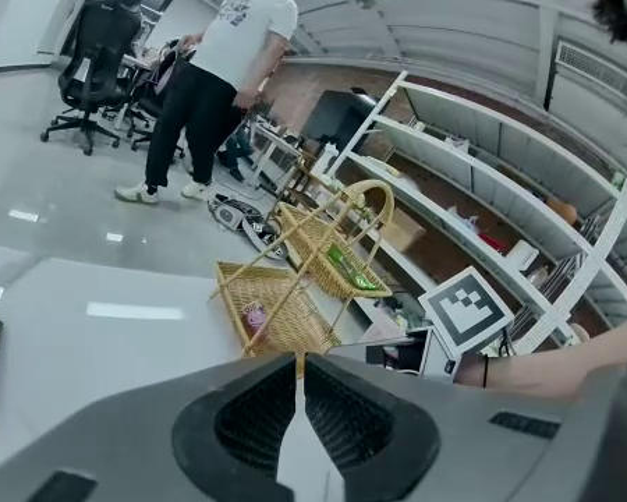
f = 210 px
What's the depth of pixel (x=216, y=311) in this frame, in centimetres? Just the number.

35.4

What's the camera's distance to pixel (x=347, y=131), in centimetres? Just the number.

211.3

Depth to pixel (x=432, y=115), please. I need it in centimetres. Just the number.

169.3

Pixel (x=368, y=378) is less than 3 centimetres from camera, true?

Nope.

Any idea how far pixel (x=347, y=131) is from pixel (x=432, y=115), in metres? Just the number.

0.889

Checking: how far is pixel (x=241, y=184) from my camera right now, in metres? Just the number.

2.492

